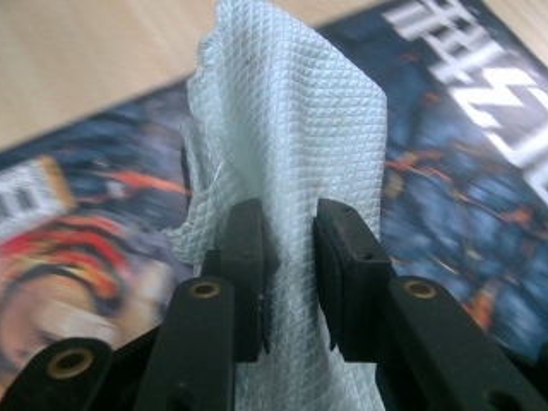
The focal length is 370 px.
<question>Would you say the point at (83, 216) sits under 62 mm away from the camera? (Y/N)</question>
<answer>N</answer>
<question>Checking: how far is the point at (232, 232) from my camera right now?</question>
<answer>The depth is 80 mm.</answer>
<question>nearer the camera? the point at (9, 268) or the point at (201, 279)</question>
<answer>That would be the point at (201, 279).</answer>
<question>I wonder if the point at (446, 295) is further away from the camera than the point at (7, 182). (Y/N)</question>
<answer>N</answer>
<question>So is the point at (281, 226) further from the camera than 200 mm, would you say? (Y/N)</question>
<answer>N</answer>
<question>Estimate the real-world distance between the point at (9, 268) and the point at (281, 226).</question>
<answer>The distance is about 76 mm.</answer>
